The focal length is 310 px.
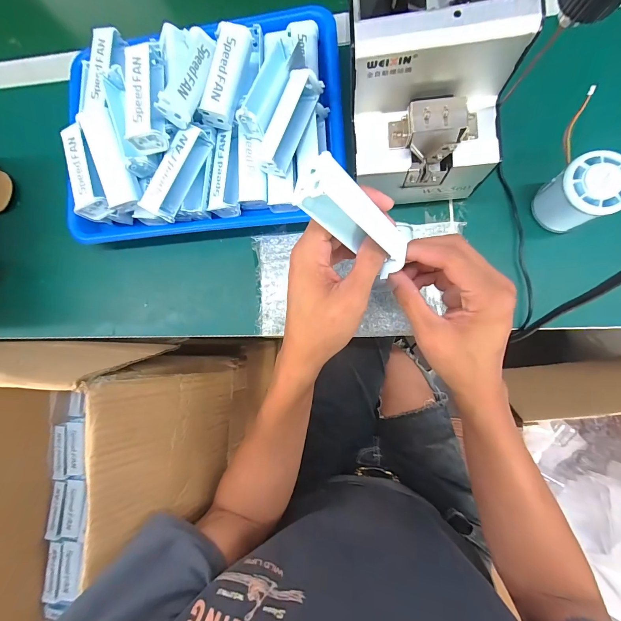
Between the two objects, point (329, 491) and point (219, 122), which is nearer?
point (219, 122)

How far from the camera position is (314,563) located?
0.879ft

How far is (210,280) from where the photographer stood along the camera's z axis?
377mm

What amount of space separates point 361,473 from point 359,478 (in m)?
0.012

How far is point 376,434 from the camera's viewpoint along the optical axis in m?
0.483

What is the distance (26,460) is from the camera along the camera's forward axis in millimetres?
544

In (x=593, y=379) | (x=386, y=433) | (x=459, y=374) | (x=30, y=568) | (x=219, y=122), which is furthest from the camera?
(x=593, y=379)

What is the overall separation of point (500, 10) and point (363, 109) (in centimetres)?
10.7

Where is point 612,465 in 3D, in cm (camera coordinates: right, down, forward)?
(70.1, 36.0, 71.4)

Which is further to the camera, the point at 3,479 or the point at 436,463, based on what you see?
the point at 3,479

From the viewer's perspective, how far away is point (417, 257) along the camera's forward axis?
0.788 feet

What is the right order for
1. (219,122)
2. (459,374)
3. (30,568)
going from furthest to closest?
(30,568)
(219,122)
(459,374)

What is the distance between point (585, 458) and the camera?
73.7cm

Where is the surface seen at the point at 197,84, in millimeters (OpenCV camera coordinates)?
(-114, -229, 312)

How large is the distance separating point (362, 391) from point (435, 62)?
38.0cm

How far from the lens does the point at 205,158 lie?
1.127 feet

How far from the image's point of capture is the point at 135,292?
15.16 inches

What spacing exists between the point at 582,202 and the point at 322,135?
26.4 cm

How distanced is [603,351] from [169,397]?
92.9 cm

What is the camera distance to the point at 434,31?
0.685 ft

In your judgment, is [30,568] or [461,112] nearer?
[461,112]

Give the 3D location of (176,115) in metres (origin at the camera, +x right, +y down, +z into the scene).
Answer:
(-0.134, -0.194, 0.306)

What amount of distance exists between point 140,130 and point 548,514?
530 mm
